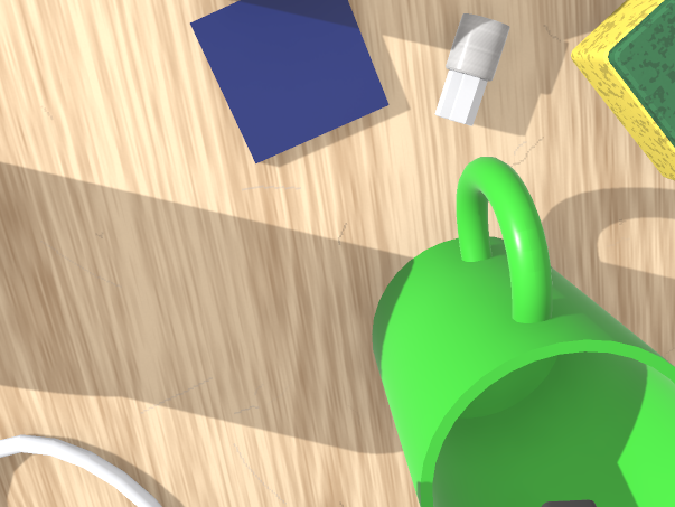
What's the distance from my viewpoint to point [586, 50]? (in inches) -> 8.4 in
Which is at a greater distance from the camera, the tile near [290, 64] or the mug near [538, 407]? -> The mug
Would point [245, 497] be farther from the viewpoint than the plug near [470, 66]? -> Yep
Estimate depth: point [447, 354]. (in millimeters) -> 175 mm
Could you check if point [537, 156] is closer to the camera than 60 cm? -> Yep
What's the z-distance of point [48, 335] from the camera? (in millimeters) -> 239 mm
